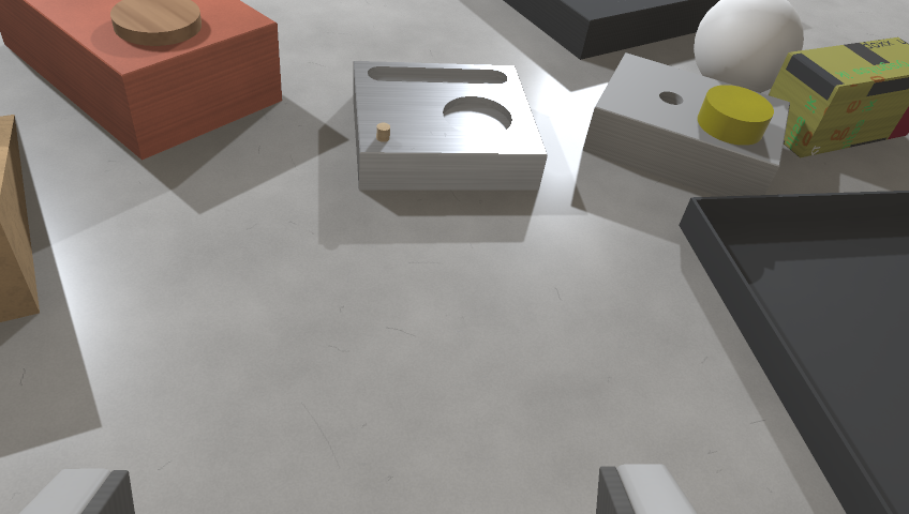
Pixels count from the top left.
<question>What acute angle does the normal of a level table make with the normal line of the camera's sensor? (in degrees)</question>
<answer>46 degrees</answer>
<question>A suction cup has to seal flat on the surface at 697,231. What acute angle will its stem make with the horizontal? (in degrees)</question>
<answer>0 degrees</answer>
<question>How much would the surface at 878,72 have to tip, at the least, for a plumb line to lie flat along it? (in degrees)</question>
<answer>90 degrees</answer>
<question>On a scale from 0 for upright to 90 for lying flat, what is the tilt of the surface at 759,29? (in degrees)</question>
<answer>40 degrees</answer>
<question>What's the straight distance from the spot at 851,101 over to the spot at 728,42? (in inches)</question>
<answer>3 inches</answer>
